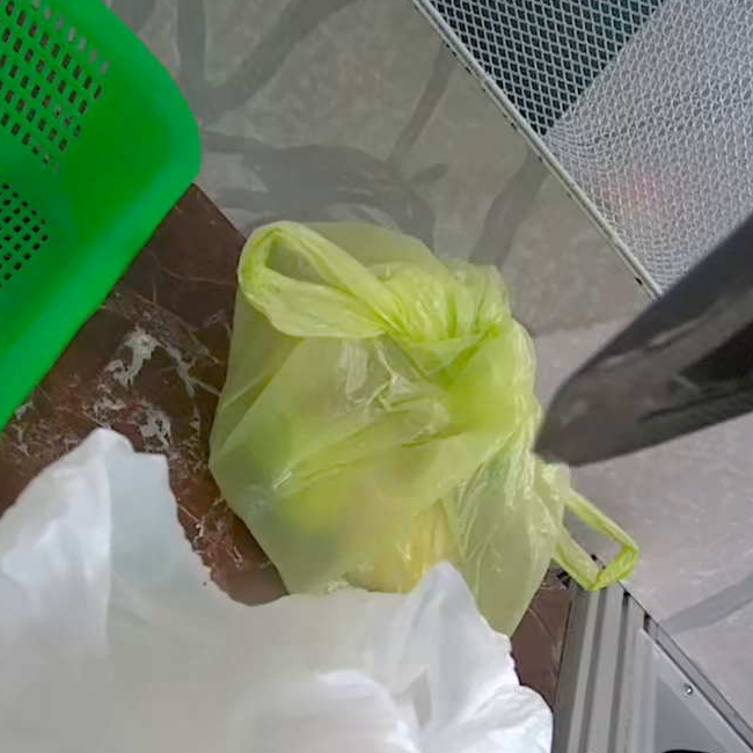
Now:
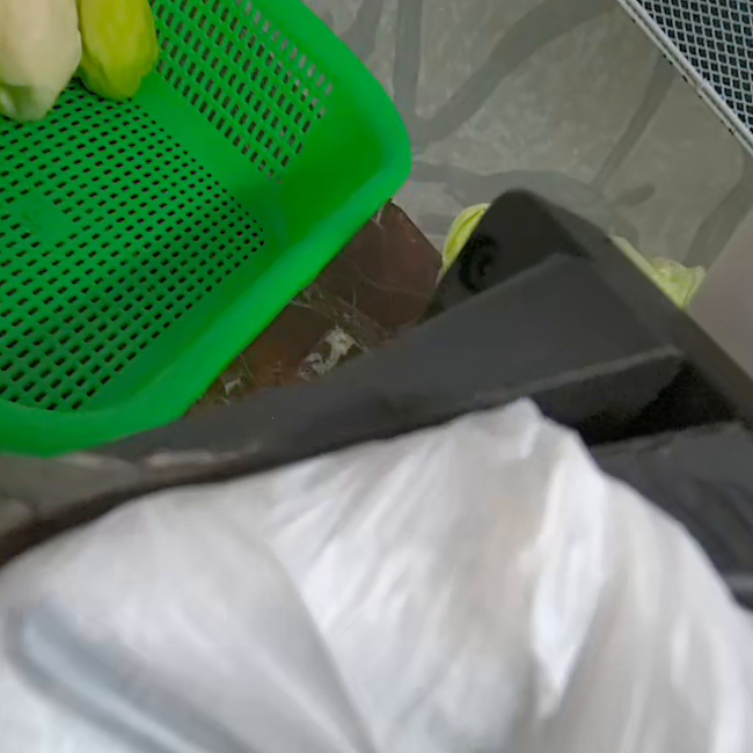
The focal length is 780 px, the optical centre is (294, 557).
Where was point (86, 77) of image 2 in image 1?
out of view
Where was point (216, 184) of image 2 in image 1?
out of view
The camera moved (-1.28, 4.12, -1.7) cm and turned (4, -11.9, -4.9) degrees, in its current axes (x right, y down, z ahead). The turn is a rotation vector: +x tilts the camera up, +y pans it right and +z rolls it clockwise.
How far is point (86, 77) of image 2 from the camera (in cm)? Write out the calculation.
In image 1: out of view, so can't triangulate
Depth by eye ≈ 46.3 cm
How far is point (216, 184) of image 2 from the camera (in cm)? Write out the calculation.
In image 1: out of view, so can't triangulate
Depth by eye ≈ 51.1 cm
